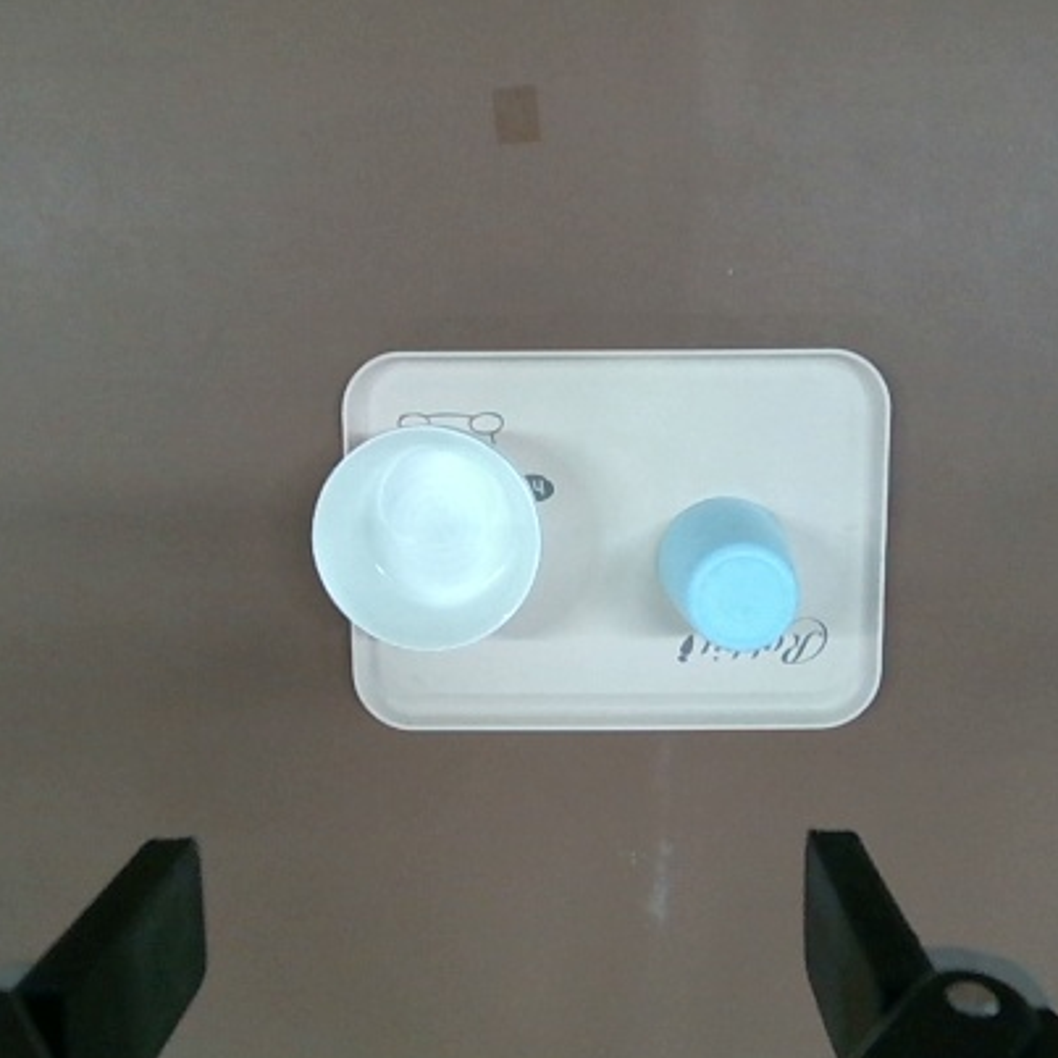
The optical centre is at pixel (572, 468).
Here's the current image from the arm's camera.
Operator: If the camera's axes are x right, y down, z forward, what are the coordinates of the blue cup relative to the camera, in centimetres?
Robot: 7.6, 5.2, 50.0
